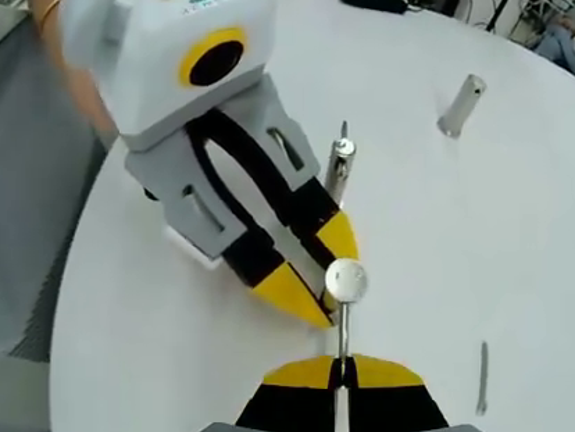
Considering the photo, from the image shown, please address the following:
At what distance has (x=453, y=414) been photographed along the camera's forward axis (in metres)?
0.137

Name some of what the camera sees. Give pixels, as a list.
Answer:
- thin grey wire cotter pin (346,331)

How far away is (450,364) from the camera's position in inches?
6.03

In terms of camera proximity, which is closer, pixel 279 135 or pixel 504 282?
pixel 279 135

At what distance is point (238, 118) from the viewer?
0.434 ft

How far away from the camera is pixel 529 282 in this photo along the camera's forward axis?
17.5cm

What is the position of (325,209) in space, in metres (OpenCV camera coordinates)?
(0.019, -0.004, 0.147)

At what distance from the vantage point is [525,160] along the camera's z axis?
0.770 feet

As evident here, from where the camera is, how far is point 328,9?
365 millimetres

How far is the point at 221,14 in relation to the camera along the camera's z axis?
0.236ft

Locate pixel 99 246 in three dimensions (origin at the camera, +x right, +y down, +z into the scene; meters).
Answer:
(-0.148, 0.021, 0.194)

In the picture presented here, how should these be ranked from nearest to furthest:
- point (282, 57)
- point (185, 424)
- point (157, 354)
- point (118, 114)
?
point (118, 114), point (185, 424), point (157, 354), point (282, 57)

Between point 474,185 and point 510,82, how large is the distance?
0.248 meters

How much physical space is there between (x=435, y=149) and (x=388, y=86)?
8.9 cm

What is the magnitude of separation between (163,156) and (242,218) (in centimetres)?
4.5

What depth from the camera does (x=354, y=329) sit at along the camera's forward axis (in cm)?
16.8

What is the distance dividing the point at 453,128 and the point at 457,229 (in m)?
0.105

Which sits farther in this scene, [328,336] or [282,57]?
[282,57]
